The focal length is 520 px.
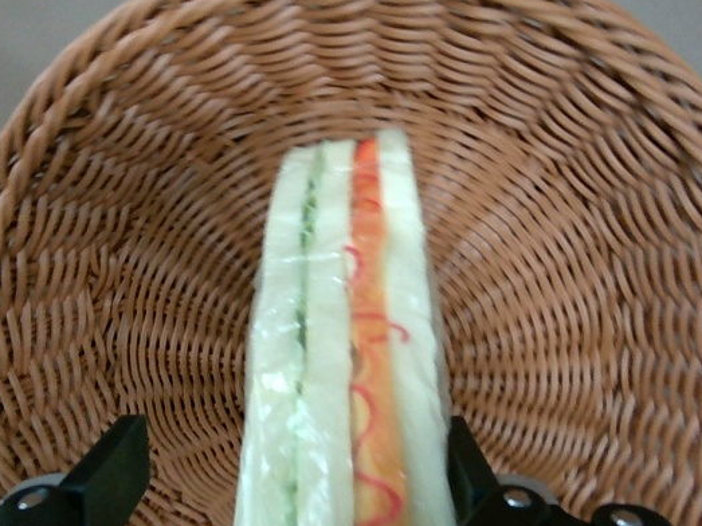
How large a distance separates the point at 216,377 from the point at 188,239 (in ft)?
0.202

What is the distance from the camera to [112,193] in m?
0.200

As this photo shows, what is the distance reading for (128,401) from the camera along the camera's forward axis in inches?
8.99

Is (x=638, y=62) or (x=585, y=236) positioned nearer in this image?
(x=638, y=62)

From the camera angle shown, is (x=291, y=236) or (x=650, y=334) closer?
(x=291, y=236)

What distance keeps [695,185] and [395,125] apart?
103 millimetres

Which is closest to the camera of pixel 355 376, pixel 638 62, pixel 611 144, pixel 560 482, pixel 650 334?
pixel 355 376

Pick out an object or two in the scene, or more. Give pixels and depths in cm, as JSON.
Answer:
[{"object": "basket", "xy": [104, 267], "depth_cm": 21.4}, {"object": "sandwich", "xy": [346, 389], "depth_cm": 13.0}]

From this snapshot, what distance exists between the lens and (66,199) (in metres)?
0.189

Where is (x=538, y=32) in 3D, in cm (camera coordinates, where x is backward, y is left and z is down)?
(-16.1, -5.8, -7.1)

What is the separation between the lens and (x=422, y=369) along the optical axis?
0.446ft

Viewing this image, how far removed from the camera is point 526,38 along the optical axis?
16.5cm

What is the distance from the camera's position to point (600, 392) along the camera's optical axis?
0.218 meters

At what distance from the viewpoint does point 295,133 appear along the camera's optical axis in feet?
0.670

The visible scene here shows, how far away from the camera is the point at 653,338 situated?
0.669 feet

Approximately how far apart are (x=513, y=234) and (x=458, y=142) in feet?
0.139

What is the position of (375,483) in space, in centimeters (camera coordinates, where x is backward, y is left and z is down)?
(-11.6, -0.5, 4.9)

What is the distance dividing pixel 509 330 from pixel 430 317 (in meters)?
0.081
